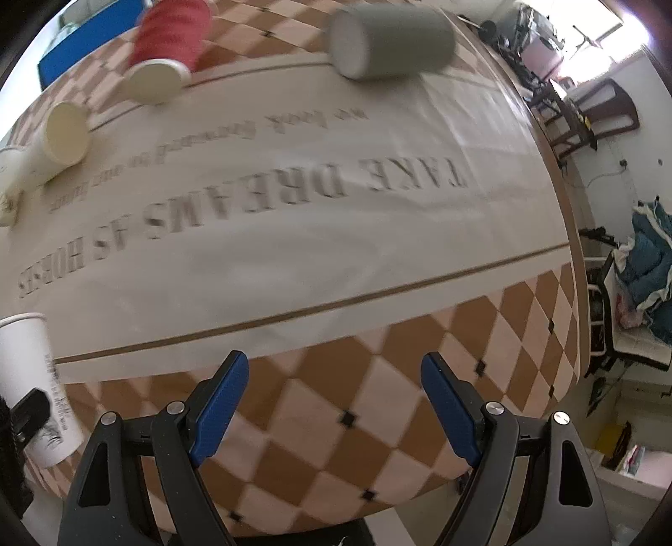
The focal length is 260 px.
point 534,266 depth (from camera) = 21 centimeters
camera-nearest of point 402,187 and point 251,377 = Point 251,377
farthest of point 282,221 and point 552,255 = Point 552,255
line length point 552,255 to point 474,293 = 14 centimeters
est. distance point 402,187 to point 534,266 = 17 centimeters
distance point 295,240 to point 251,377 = 10 centimeters
